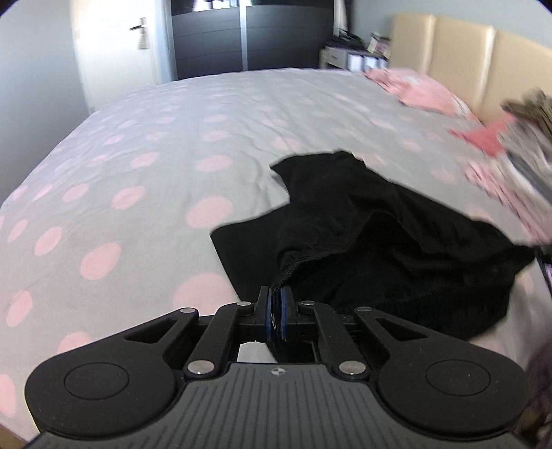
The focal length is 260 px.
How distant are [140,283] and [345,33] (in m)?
2.523

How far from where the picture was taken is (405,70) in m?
1.144

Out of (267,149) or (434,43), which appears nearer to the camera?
(267,149)

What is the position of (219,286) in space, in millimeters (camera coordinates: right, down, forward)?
(-71, 66, 278)

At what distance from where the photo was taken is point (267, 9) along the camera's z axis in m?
1.583

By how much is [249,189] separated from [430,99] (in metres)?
1.004

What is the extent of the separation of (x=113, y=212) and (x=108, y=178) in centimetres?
13.7

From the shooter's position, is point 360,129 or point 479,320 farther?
point 360,129

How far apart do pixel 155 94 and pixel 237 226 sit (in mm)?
1082

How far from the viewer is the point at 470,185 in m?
0.455

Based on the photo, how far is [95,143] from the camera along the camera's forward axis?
0.606 metres

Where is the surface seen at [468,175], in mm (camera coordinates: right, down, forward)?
(436, -123, 470)

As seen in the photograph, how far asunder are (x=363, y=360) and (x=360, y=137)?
61.1cm

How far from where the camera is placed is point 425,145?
1.930ft

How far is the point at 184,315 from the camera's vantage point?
0.085 meters

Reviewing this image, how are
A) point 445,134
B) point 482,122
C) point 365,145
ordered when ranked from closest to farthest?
point 365,145
point 445,134
point 482,122

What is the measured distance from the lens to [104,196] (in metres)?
0.399

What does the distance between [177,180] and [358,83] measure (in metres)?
1.110

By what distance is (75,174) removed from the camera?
0.466 meters

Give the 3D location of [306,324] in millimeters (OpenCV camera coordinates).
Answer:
(9, 36, 92)

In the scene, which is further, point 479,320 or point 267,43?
point 267,43

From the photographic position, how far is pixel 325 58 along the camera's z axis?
5.867 ft

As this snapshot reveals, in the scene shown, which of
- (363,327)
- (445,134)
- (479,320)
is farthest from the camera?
(445,134)
